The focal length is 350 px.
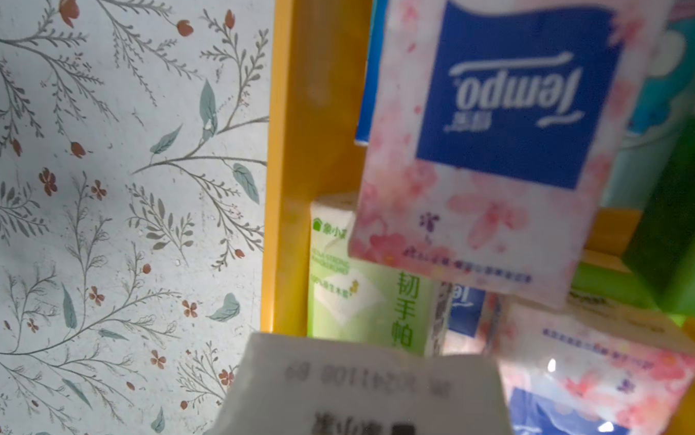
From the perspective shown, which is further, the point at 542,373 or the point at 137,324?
the point at 137,324

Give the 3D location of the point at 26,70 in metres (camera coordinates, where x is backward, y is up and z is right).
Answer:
(-0.238, 0.085, -0.201)

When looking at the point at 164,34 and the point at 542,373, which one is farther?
the point at 164,34

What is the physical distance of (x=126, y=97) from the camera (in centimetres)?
21.5

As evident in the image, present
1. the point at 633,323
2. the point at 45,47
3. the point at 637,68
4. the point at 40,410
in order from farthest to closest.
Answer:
1. the point at 40,410
2. the point at 45,47
3. the point at 633,323
4. the point at 637,68

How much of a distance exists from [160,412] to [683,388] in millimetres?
307

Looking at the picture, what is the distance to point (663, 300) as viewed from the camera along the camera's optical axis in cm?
7.0

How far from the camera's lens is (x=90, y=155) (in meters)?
0.23

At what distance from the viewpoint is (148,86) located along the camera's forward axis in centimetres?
20.8

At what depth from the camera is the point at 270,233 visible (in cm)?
11.4

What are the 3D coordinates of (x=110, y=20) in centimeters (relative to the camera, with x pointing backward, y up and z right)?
(-20.8, 10.1, -13.1)

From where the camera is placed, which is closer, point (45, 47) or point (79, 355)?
point (45, 47)

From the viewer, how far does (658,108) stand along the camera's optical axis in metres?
0.08

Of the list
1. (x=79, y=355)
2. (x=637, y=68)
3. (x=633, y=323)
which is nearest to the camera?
(x=637, y=68)

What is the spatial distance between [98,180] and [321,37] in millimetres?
199

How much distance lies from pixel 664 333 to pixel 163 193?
243 mm

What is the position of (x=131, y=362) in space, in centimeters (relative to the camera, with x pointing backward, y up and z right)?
(-26.3, -10.2, -16.0)

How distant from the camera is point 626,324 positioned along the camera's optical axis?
9.3 centimetres

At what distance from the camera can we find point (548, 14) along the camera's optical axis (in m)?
0.06

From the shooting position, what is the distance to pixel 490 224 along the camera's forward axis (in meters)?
0.07

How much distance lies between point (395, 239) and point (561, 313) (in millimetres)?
56

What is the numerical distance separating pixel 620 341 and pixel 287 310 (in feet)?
0.34

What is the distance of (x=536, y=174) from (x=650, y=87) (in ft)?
0.14
